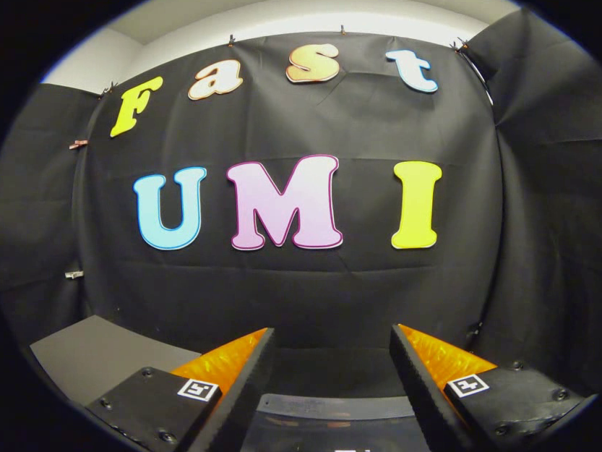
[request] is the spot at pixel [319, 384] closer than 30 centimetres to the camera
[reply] Nope
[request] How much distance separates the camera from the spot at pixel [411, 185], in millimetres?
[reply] 679 millimetres
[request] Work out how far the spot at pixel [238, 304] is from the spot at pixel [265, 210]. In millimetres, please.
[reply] 390 millimetres
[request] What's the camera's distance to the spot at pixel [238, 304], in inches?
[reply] 30.0 inches
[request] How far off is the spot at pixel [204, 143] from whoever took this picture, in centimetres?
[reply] 74.0 centimetres
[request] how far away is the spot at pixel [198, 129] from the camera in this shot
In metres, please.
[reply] 0.739 metres
